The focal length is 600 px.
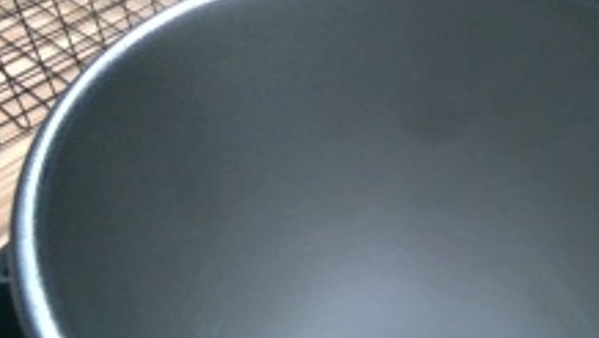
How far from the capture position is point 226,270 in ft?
0.35

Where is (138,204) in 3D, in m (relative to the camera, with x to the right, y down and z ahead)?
(-0.022, 0.005, 0.085)

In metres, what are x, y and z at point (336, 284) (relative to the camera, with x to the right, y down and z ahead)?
(0.008, 0.025, 0.128)

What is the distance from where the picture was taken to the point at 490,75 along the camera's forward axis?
100 mm

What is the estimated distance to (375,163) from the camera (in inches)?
4.51

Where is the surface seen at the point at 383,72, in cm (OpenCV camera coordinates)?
(1.5, -1.7, 10.3)

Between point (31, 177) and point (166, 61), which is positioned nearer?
point (31, 177)

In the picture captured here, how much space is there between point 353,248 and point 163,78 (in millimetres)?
58

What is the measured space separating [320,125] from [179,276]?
35mm

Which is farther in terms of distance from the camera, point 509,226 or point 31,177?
point 509,226

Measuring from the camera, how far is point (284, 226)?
0.11 m

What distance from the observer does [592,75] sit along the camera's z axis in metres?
0.09

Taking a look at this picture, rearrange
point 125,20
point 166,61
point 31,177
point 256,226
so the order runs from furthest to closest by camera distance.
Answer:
point 125,20 > point 256,226 > point 166,61 > point 31,177

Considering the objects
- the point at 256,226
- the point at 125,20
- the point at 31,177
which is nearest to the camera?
the point at 31,177

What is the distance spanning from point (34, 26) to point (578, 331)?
28.5cm

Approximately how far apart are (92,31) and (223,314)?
0.743 feet

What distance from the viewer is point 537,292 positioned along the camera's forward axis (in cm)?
11.1

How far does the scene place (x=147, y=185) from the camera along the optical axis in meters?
0.09

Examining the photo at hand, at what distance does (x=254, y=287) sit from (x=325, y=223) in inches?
0.74

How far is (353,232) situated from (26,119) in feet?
0.57

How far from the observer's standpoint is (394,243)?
125mm

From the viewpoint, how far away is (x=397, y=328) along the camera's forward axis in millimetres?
137
